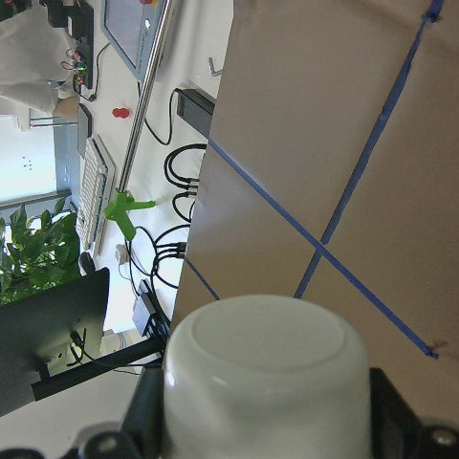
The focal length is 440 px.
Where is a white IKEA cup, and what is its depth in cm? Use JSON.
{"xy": [267, 380], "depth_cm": 11.1}
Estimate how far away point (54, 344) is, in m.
1.011
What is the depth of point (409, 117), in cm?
38.2
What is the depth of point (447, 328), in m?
0.406
